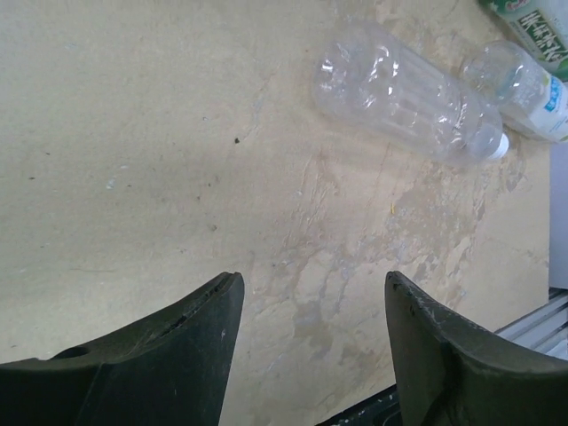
Input: Is the bottle at (380, 88) right of the gripper or left of it?
Output: I'm going with right.
Input: Compute the depth of the bottle at (380, 88) in camera coordinates.
Output: About 0.314 m from the camera.
